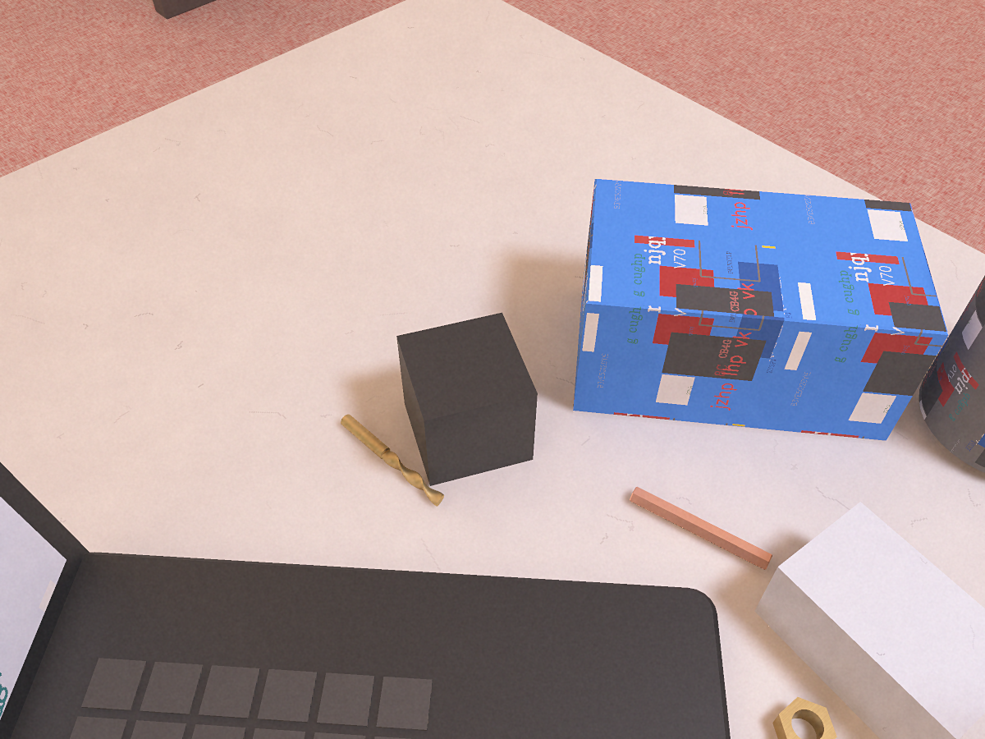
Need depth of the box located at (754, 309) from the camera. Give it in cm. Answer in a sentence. The distance from the camera to the box located at (754, 309) comes out to 32.3 centimeters.
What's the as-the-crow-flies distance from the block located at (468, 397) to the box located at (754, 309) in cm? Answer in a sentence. A string stretched from the block located at (468, 397) to the box located at (754, 309) would measure 11.0 centimeters.
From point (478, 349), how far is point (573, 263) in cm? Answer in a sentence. distance from point (478, 349) to point (573, 263) is roughly 11.4 centimeters
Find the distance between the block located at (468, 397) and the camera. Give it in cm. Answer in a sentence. The block located at (468, 397) has a depth from the camera of 32.5 centimeters.
